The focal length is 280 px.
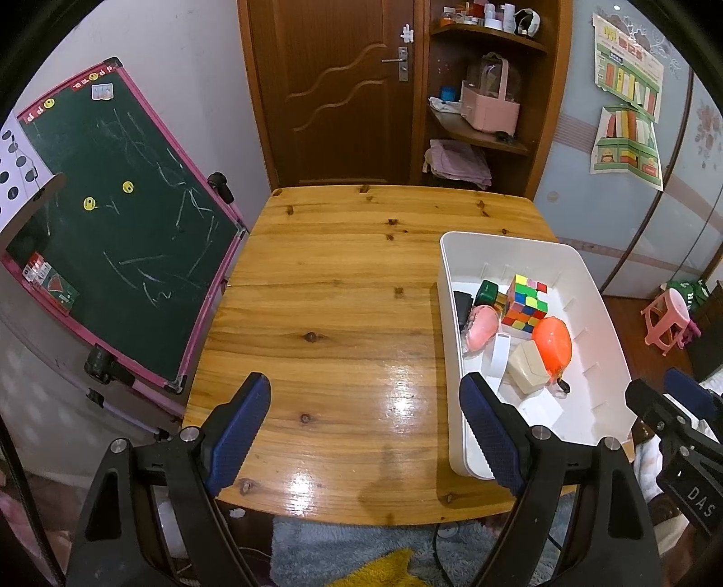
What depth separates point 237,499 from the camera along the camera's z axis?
0.785ft

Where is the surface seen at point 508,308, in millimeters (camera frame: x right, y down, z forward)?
(206, 9, 353)

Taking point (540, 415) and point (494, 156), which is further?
point (494, 156)

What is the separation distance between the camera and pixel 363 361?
35.1 centimetres

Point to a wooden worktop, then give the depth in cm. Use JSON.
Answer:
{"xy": [326, 316], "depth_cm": 39.6}

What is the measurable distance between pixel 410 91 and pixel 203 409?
58.66 inches

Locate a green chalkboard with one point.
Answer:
(109, 235)

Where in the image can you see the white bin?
(601, 316)

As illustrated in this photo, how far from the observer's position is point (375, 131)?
1.282 meters

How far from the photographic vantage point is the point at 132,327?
39.2cm

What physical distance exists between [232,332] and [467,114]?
3.640 feet

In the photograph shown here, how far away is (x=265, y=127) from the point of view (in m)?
1.258

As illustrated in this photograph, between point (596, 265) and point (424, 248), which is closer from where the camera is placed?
point (424, 248)

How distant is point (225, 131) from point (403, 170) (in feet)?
3.215

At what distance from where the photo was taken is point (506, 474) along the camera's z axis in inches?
2.55

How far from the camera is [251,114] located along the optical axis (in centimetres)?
114.8

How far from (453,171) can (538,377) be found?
1.041m

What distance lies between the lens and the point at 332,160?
4.714 ft

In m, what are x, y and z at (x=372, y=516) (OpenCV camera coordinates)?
(0.011, 0.230, 0.233)

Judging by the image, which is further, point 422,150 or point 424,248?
point 422,150
